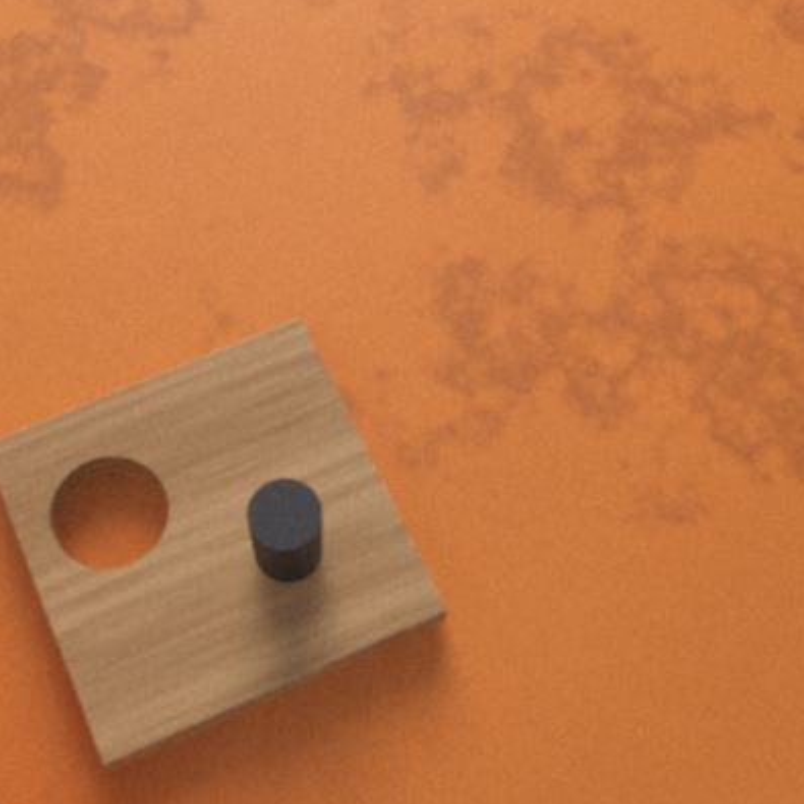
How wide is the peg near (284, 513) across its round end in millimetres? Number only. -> 16
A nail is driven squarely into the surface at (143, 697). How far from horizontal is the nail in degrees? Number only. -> 90
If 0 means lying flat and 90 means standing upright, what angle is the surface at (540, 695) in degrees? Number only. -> 0
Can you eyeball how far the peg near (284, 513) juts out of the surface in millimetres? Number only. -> 27
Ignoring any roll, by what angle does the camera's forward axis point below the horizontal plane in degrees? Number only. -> 66
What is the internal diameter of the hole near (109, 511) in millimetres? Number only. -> 29
